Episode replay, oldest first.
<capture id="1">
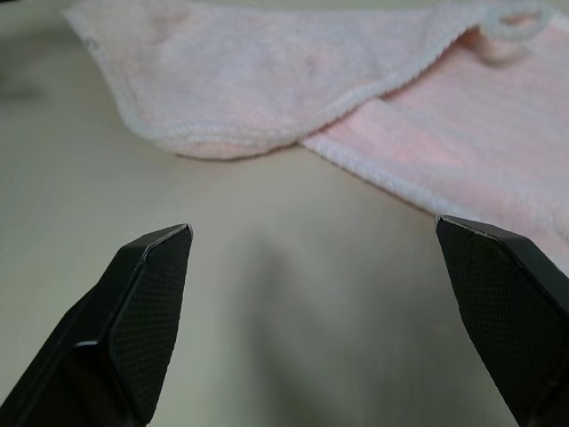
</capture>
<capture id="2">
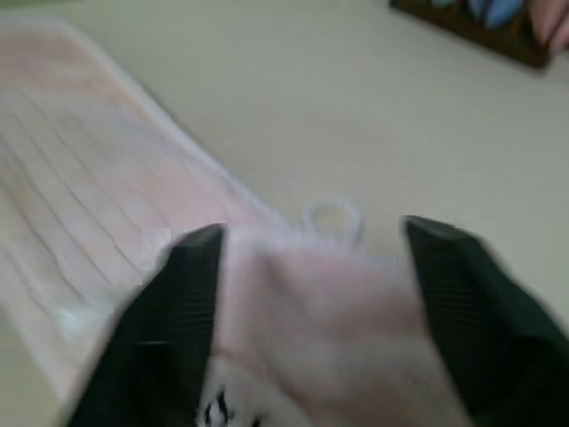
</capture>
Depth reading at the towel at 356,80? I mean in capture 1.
around 228 millimetres

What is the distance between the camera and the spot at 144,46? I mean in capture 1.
around 265 millimetres

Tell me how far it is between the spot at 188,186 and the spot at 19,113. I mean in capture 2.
around 129 millimetres

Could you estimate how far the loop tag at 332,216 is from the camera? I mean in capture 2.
around 186 millimetres

